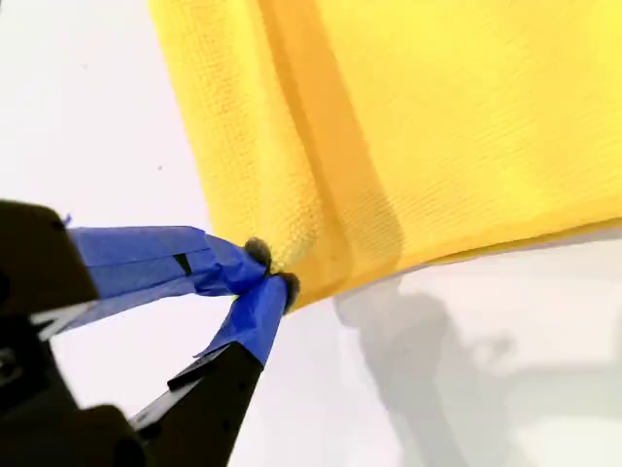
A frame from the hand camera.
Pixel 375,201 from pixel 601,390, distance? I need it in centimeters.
Around 8.9 cm.
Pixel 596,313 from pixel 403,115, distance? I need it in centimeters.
Around 8.3 cm.
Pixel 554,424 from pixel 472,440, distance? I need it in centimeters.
Around 2.8 cm.
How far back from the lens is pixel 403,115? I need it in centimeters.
Around 14.3 cm.
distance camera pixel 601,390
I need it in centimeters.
Around 13.3 cm.
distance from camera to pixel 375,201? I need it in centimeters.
Around 14.5 cm.
